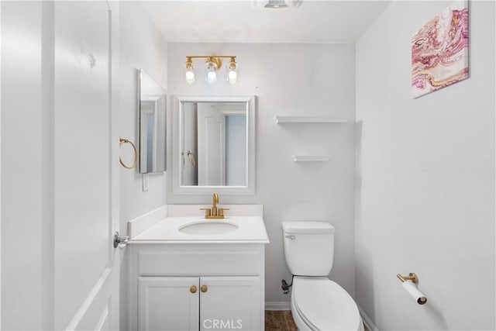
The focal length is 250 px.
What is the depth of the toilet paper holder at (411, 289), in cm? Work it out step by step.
Edges: (406, 275), (423, 304)
Actual size ≈ 17.3 cm
Size in the image = sqrt((423 - 406)^2 + (304 - 275)^2) = 34 px
Distance from the camera = focal length * actual size / size in the image = 250 * 17.3 / 34 = 127.2 cm
